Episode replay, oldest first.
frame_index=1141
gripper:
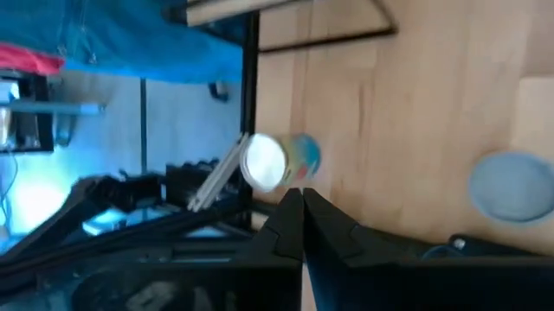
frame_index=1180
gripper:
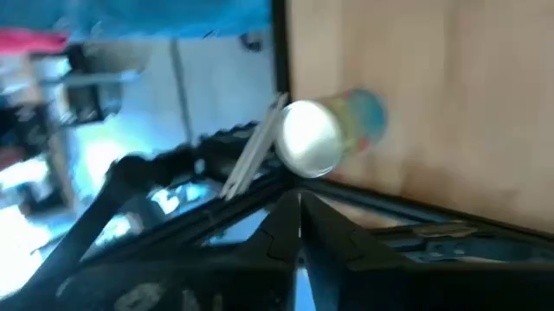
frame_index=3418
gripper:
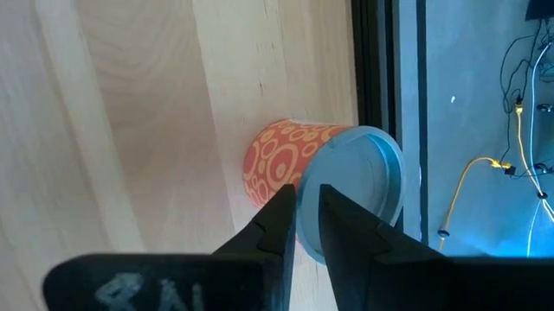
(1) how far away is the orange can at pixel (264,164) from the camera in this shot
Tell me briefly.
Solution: Around 13.0 cm.
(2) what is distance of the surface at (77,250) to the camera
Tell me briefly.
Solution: Roughly 12.3 cm from the viewpoint.
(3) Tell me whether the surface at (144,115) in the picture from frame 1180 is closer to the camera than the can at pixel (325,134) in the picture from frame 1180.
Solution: No
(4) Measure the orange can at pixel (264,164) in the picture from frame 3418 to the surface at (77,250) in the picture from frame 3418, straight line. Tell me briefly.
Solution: Roughly 9.2 cm.
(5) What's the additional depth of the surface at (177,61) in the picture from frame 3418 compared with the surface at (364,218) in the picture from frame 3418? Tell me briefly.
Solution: Roughly 5.6 cm.
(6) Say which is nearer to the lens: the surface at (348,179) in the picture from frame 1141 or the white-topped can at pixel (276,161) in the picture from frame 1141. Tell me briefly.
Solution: Pretty sure it's the white-topped can at pixel (276,161) in the picture from frame 1141.
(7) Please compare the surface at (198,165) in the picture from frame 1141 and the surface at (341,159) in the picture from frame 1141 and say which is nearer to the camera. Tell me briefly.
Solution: The surface at (341,159) in the picture from frame 1141 sits closer.
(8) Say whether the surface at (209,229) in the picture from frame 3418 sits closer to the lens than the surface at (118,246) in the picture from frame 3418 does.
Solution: No
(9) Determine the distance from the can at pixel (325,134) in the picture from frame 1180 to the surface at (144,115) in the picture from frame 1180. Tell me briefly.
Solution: Looks like 261.4 cm.
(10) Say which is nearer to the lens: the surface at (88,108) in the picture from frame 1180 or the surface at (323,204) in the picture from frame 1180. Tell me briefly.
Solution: That's the surface at (323,204) in the picture from frame 1180.
